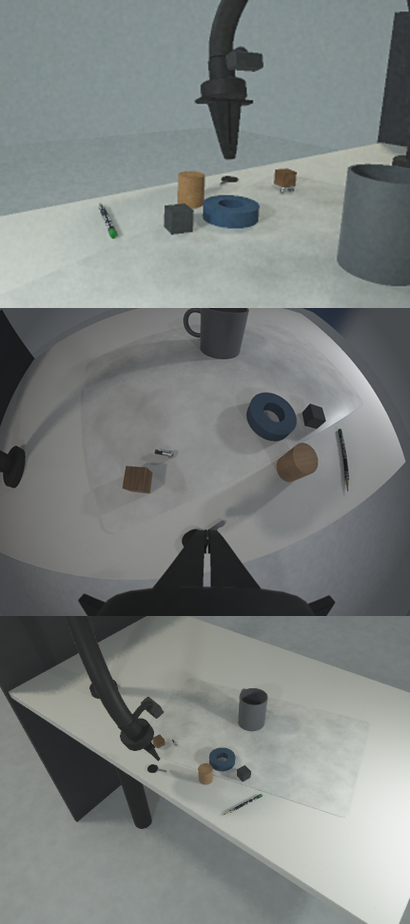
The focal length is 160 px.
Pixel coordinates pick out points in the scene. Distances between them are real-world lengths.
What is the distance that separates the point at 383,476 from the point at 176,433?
43.3 centimetres

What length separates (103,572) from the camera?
5.62 inches

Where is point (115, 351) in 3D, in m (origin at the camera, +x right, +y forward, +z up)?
(-0.199, 0.264, 0.246)

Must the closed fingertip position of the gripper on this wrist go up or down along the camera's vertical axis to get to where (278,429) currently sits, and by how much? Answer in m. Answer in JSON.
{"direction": "up", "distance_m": 0.103}

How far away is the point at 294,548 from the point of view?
86.5 cm

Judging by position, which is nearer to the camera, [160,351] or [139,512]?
[139,512]

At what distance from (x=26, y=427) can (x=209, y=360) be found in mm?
451

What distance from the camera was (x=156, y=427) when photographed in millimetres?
203

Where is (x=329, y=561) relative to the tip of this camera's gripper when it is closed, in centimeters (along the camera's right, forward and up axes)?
(96.7, 68.4, -71.3)

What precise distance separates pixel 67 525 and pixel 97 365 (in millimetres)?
316

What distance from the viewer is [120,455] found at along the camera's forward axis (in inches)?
7.45

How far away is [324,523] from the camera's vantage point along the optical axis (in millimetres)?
170

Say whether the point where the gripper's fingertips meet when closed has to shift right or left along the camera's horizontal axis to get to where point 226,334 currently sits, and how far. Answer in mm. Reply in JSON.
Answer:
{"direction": "right", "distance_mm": 31}

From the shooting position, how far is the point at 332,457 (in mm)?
202

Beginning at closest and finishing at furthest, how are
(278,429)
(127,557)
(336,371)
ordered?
1. (127,557)
2. (278,429)
3. (336,371)

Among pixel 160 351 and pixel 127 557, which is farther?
pixel 160 351

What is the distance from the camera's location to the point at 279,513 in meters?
0.176

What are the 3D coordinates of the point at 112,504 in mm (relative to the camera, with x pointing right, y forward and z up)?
(-113, 170, -52)

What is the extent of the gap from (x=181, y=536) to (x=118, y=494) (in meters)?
0.090

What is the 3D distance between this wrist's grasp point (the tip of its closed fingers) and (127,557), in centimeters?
11.0

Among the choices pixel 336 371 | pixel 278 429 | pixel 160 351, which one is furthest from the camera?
pixel 336 371

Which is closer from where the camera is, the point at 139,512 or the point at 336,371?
the point at 139,512

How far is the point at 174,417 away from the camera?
208mm

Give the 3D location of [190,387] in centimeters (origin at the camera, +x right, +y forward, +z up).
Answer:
(-2.1, 22.6, 11.2)

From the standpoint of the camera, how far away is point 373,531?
0.862 m

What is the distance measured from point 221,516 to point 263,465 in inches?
3.23

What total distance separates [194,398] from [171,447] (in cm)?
8.2
